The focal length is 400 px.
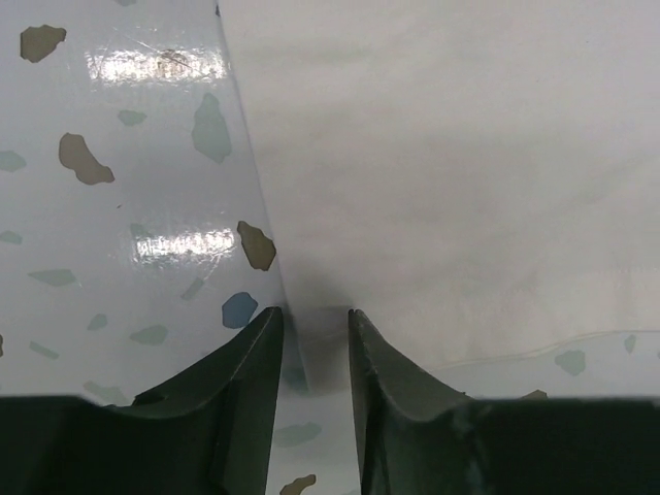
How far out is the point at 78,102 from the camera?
0.413 feet

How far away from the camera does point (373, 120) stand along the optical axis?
5.27 inches

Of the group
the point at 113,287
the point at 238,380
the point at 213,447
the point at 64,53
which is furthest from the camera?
the point at 113,287

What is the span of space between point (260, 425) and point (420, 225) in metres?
0.086

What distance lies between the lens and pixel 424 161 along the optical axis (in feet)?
0.456

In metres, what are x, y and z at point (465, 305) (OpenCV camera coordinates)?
(0.050, 0.021, 0.156)

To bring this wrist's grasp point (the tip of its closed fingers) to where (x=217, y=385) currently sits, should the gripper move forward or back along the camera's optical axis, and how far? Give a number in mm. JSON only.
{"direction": "back", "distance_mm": 68}

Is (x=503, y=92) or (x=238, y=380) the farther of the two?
(x=503, y=92)

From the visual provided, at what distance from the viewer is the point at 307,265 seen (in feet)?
0.481

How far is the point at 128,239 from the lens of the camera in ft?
0.456

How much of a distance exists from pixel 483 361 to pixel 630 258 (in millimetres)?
70

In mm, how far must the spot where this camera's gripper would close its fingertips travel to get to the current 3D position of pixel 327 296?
9

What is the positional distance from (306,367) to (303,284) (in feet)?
0.115

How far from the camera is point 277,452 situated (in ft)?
0.552

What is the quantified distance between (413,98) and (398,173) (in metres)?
0.025

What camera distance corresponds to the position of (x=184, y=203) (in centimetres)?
13.7

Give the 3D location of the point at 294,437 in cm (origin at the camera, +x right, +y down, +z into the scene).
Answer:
(-1.8, 7.8, 16.7)

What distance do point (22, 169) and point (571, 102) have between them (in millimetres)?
186

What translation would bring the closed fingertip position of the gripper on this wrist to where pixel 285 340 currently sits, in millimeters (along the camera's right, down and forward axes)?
(-12, 10, 6)

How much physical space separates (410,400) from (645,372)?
160 millimetres

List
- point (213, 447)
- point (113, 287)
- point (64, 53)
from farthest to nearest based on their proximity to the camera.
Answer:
1. point (113, 287)
2. point (64, 53)
3. point (213, 447)

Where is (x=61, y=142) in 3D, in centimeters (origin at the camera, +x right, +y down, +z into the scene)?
(-8.9, -3.5, 12.9)

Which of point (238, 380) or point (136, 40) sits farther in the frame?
point (136, 40)

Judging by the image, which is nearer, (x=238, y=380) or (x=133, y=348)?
(x=238, y=380)

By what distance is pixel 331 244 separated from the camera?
5.70 inches

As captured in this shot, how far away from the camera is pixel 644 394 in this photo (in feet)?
0.574

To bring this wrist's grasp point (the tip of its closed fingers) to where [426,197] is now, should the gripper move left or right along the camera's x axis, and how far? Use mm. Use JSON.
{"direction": "right", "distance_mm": 40}
